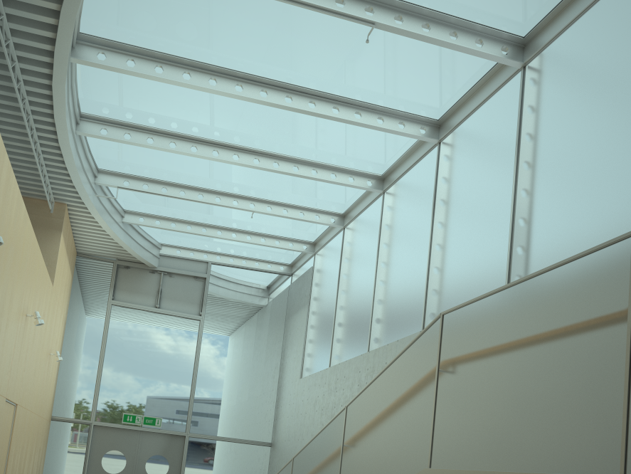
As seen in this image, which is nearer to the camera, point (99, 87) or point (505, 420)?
point (505, 420)

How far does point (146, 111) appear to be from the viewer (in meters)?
8.65

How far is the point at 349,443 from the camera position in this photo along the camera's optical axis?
4.86 meters

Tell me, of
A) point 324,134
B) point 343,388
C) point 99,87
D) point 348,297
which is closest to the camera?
point 99,87

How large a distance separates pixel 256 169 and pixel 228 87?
1.90 m

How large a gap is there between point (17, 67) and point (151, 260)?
681cm

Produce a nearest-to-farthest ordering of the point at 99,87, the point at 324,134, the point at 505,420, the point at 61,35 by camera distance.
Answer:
the point at 505,420, the point at 61,35, the point at 99,87, the point at 324,134

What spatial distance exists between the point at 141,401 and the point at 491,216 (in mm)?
8859

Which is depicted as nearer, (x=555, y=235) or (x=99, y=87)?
(x=555, y=235)

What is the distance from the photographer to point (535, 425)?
278 centimetres

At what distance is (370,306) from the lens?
31.0 ft

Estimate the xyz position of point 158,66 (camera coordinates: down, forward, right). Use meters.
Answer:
(-1.82, 7.56, -1.76)

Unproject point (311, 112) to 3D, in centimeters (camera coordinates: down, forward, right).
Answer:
(-143, 799, -5)

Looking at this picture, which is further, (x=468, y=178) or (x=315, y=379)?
(x=315, y=379)

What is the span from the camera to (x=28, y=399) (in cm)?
859

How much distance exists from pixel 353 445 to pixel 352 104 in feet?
15.5

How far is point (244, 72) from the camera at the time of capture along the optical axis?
7.74 metres

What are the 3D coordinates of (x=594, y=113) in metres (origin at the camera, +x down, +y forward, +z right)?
(-0.99, 5.64, 2.37)

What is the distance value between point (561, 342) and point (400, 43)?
4.96m

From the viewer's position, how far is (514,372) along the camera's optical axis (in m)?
3.05

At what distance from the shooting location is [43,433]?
35.3 ft

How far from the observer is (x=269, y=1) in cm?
664

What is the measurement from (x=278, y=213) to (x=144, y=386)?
4.87 metres
